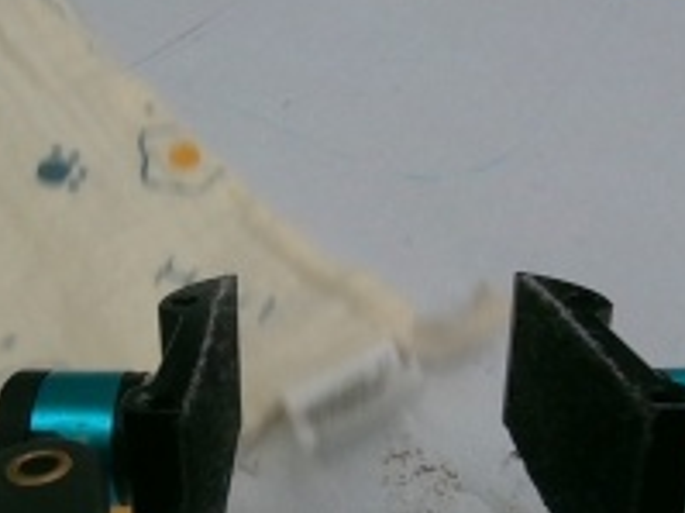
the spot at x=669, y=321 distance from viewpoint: 201 millimeters
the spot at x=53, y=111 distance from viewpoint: 247 millimeters
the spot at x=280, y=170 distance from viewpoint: 238 millimeters
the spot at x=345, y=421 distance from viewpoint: 174 millimeters
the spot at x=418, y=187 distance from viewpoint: 235 millimeters
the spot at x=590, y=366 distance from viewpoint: 82 millimeters
